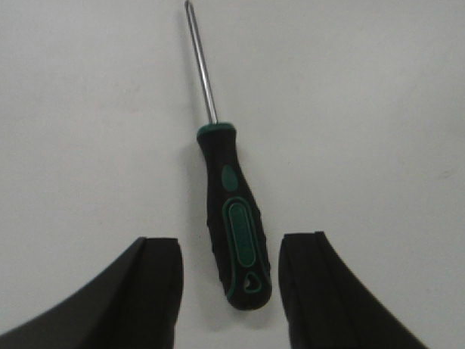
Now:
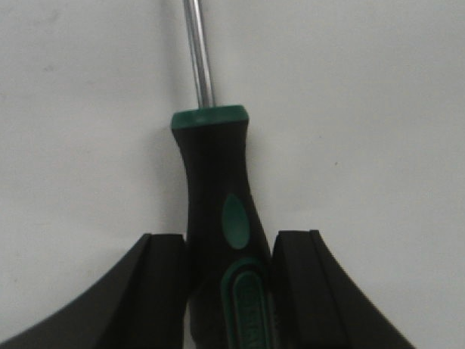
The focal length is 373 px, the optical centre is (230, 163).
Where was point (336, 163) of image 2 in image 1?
[293, 165]
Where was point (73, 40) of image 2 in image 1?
[147, 99]
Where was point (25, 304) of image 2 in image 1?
[107, 244]
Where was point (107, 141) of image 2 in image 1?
[162, 149]
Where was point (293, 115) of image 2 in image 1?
[265, 137]
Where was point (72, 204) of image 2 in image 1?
[140, 184]
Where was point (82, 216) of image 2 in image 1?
[145, 191]
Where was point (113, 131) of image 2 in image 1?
[165, 144]
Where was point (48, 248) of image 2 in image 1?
[124, 210]
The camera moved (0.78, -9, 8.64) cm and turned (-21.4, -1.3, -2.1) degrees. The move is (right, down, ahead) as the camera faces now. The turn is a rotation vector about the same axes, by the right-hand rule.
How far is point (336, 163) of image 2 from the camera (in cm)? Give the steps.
Same point in image 1: (293, 165)
Lens distortion: small
Corrected for the turn = (293, 165) rotated by (21.4, 1.3, 2.1) degrees = (309, 22)
Shift in y = 22 - 163 = -141 px
Pixels from centre = 22 - 163 = -141 px
Depth = (focal length · move down - pixels from centre · move ahead) / shift = (373 · (-9) - (-141) · 8.64) / (-141) = (-3357 - (-1218.24)) / (-141) = -2138.76 / (-141) = 15.2 cm
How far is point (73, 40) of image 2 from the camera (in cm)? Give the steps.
Same point in image 1: (147, 99)
Lens distortion: small
Corrected for the turn = (147, 99) rotated by (21.4, 1.3, 2.1) degrees = (150, -65)
Shift in y = -65 - 40 = -105 px
Pixels from centre = -65 - 163 = -228 px
Depth = (focal length · move down - pixels from centre · move ahead) / shift = (373 · (-9) - (-228) · 8.64) / (-105) = (-3357 - (-1969.92)) / (-105) = -1387.08 / (-105) = 13.2 cm
